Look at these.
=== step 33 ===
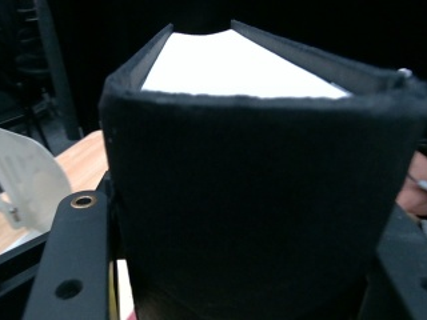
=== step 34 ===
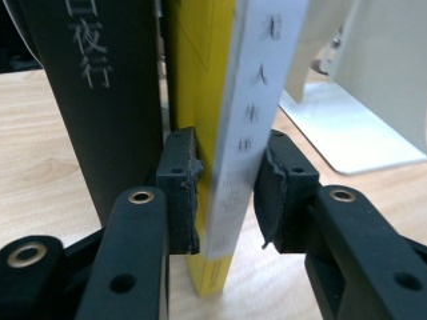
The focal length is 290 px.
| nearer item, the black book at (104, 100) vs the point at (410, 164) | the black book at (104, 100) |
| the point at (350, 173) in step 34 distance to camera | 0.22 m |
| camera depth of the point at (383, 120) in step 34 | 0.27 m |
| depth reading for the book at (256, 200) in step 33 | 0.05 m |
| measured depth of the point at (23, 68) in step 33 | 1.66 m |
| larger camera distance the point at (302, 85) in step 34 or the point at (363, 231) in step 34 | the point at (302, 85) in step 34 |
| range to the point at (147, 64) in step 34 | 0.10 m |
